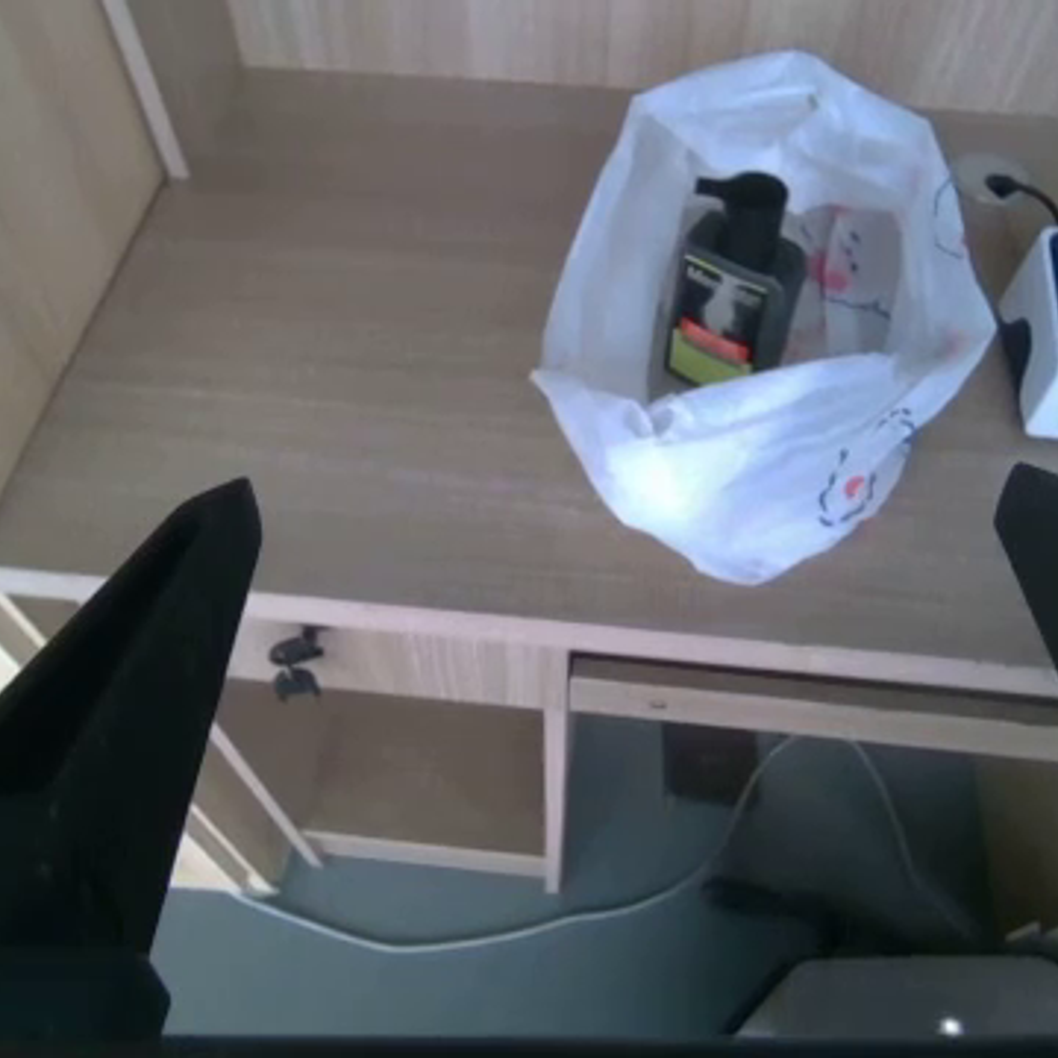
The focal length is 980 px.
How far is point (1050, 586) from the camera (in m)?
0.117
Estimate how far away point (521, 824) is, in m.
1.030
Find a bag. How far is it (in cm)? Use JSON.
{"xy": [771, 439], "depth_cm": 43.6}
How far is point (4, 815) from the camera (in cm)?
7.9
